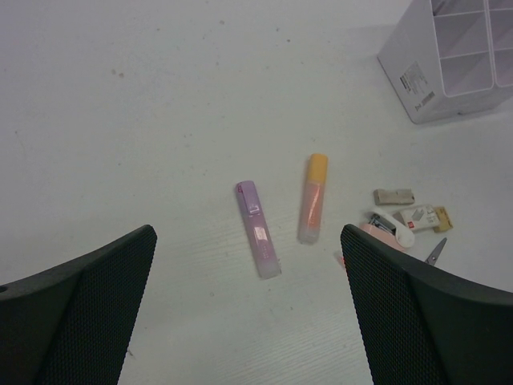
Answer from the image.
The length of the lilac highlighter at (268, 265) is what? Best guess, 116 mm.
Can u tell how long the orange highlighter at (317, 166) is 116 mm or so.
Tell me how wide the lilac highlighter at (268, 265) is. Probably around 26 mm.
Which of these is closer to the viewer: the lilac highlighter at (268, 265) or the white organiser box? That's the lilac highlighter.
What is the depth value of the orange highlighter at (317, 166)? About 405 mm from the camera.
width check, the orange highlighter at (317, 166) vs 12 mm: is it wider
Yes or no? Yes
